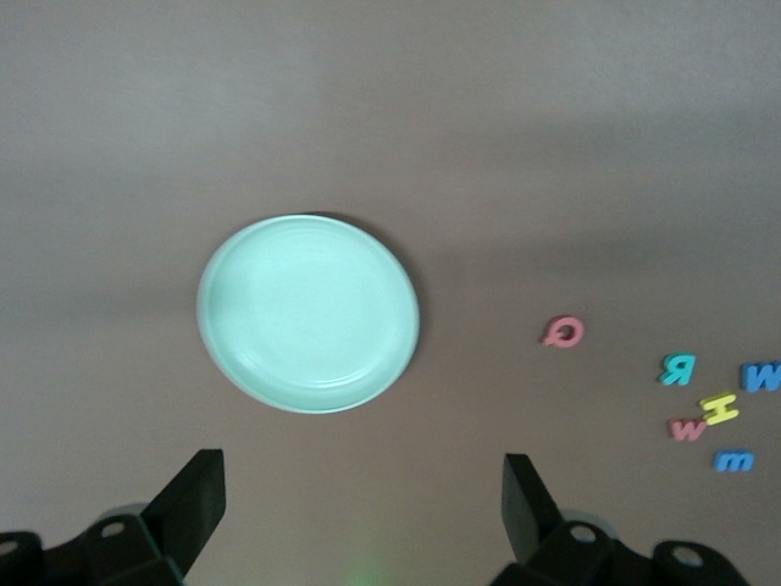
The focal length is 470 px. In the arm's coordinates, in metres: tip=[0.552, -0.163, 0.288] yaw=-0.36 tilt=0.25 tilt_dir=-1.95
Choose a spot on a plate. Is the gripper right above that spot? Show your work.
Plate: at (310, 318)
Going straight down, the gripper lands at: (383, 263)
Offset right in the image: about -0.072 m
Offset up in the image: about -0.056 m
Image right, in the arm's axes = (cos(yaw), sin(yaw)) = (cos(-0.36), sin(-0.36)) = (0.936, -0.352)
Image up, in the arm's axes = (-sin(yaw), cos(yaw)) = (0.352, 0.936)
Move = offset right * image right + offset up * image up = -0.072 * (0.936, -0.352) + (-0.056) * (0.352, 0.936) = (-0.087, -0.027) m
Goal = tip + move = (0.552, -0.163) + (-0.087, -0.027) = (0.465, -0.190) m
Length of the move = sqrt((-0.087)^2 + (-0.027)^2) = 0.091 m
Lined up (within 0.02 m)? 0.091 >= 0.02, so no
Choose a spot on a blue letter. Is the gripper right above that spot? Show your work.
Blue letter: at (679, 365)
Going straight down, the gripper lands at: (383, 263)
Offset right in the image: about 0.301 m
Offset up in the image: about -0.119 m
Image right, in the arm's axes = (cos(yaw), sin(yaw)) = (cos(-0.36), sin(-0.36)) = (0.936, -0.352)
Image up, in the arm's axes = (-sin(yaw), cos(yaw)) = (0.352, 0.936)
Move = offset right * image right + offset up * image up = 0.301 * (0.936, -0.352) + (-0.119) * (0.352, 0.936) = (0.240, -0.217) m
Goal = tip + move = (0.552, -0.163) + (0.240, -0.217) = (0.792, -0.380) m
Length of the move = sqrt(0.240^2 + (-0.217)^2) = 0.324 m
Lined up (within 0.02 m)? 0.324 >= 0.02, so no
